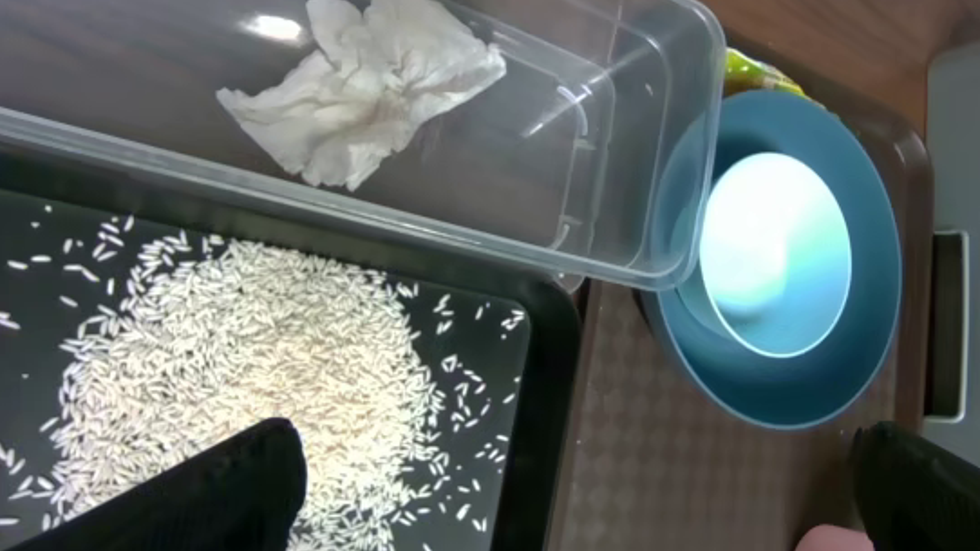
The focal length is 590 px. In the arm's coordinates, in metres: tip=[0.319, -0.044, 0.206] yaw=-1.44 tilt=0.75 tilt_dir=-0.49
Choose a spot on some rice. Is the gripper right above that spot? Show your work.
Rice: at (250, 322)
Spot straight below the gripper: (365, 365)
Error right in the picture ~ -0.050 m
Error up in the picture ~ 0.020 m
Picture right, in the arm's axes = (cos(yaw), sin(yaw)) = (cos(-1.44), sin(-1.44)) = (0.130, -0.991)
Picture up, in the arm's axes = (-sin(yaw), cos(yaw)) = (0.991, 0.130)
Move = error right * picture right + error up * picture up = -0.050 * (0.130, -0.991) + 0.020 * (0.991, 0.130) = (0.013, 0.052) m
Goal = tip + move = (0.319, -0.044) + (0.013, 0.052) = (0.332, 0.008) m
Length of the move = sqrt(0.013**2 + 0.052**2) = 0.054 m
Lined up (within 0.02 m)? 0.054 >= 0.02, so no
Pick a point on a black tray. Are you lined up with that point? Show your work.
Black tray: at (93, 192)
Spot straight below the gripper: (365, 365)
Error right in the picture ~ -0.110 m
Error up in the picture ~ 0.071 m
Picture right, in the arm's axes = (cos(yaw), sin(yaw)) = (cos(-1.44), sin(-1.44)) = (0.130, -0.991)
Picture up, in the arm's axes = (-sin(yaw), cos(yaw)) = (0.991, 0.130)
Move = error right * picture right + error up * picture up = -0.110 * (0.130, -0.991) + 0.071 * (0.991, 0.130) = (0.056, 0.118) m
Goal = tip + move = (0.319, -0.044) + (0.056, 0.118) = (0.375, 0.074) m
Length of the move = sqrt(0.056**2 + 0.118**2) = 0.131 m
Lined up (within 0.02 m)? 0.131 >= 0.02, so no
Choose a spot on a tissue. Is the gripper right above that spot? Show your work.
Tissue: at (402, 64)
Spot straight below the gripper: (365, 365)
Error right in the picture ~ 0.004 m
Error up in the picture ~ 0.139 m
Picture right, in the arm's axes = (cos(yaw), sin(yaw)) = (cos(-1.44), sin(-1.44)) = (0.130, -0.991)
Picture up, in the arm's axes = (-sin(yaw), cos(yaw)) = (0.991, 0.130)
Move = error right * picture right + error up * picture up = 0.004 * (0.130, -0.991) + 0.139 * (0.991, 0.130) = (0.138, 0.014) m
Goal = tip + move = (0.319, -0.044) + (0.138, 0.014) = (0.457, -0.030) m
Length of the move = sqrt(0.138**2 + 0.014**2) = 0.139 m
Lined up (within 0.02 m)? 0.139 >= 0.02, so no
